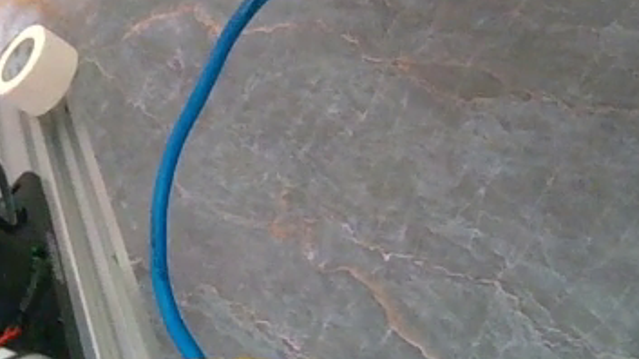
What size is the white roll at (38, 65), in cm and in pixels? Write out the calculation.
Physical span ≈ 6.2 cm
Opposite edges: (16, 104), (55, 37)
Span in the image = √((55 - 16)² + (104 - 37)²) = 78 px
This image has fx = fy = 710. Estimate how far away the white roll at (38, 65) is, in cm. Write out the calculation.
Depth = focal length × physical span / span in the image = 710 × 6.2 / 78 = 56.4 cm
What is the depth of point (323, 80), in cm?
37.7
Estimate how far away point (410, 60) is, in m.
0.343
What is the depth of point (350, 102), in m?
0.357
